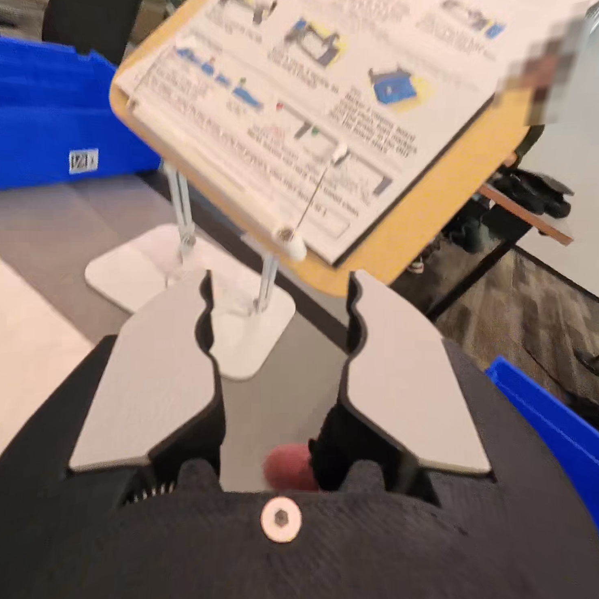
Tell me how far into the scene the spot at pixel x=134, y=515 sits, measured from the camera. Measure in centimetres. around 4.9 cm
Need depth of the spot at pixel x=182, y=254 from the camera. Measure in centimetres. around 42.6 cm
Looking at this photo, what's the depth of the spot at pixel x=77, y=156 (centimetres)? around 41.8 cm
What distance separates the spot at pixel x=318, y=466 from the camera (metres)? around 0.288 m
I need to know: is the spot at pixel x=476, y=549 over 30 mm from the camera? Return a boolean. true
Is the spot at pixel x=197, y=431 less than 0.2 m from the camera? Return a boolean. true
